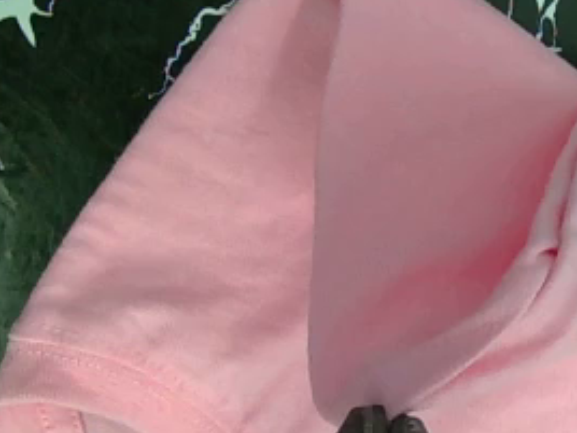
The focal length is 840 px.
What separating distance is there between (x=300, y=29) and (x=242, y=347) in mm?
91

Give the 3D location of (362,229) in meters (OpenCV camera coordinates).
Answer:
(0.020, 0.004, 0.220)

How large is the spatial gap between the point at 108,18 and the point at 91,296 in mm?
72

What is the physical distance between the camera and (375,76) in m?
0.227

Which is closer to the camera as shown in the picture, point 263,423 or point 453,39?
point 453,39

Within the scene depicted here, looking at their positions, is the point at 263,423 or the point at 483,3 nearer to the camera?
the point at 483,3

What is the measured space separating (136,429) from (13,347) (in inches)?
1.65

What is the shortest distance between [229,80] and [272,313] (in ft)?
0.218

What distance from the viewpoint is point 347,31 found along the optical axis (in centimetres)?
22.6

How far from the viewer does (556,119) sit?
234mm

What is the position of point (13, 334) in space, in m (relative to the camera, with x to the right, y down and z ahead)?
(-0.071, 0.032, 0.229)

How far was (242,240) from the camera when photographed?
243 mm

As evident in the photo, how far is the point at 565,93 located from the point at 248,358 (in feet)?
0.390

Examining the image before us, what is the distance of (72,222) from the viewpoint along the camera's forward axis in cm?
23.7

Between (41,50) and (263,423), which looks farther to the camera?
(263,423)

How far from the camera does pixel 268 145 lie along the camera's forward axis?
0.791ft

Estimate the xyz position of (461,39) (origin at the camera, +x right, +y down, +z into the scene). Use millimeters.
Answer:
(47, -47, 229)

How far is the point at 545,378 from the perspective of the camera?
0.267 m

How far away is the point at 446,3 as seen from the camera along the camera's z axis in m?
0.227

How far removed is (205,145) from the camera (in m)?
0.238

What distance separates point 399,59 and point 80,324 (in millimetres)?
110
